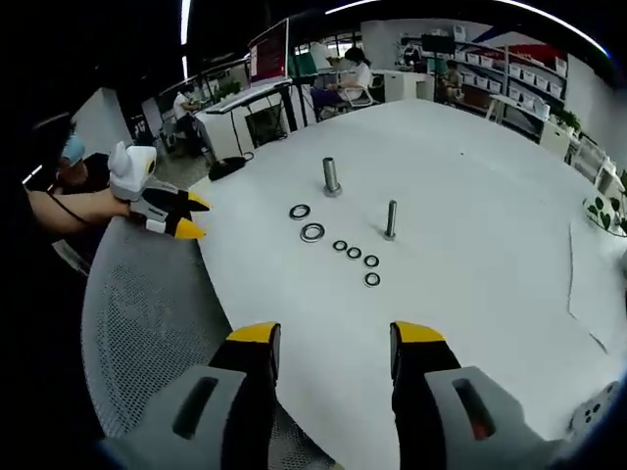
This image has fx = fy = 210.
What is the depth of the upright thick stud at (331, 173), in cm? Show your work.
True size ≈ 6.6 cm
Edges: (331, 156), (332, 196)
Apparent size = √((332 − 331)² + (196 − 156)²) = 40 px
Depth = focal length × true size / apparent size = 210 × 6.6 / 40 = 34.6 cm
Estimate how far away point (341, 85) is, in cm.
199.4
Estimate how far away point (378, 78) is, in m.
2.844
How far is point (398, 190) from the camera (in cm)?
33.9
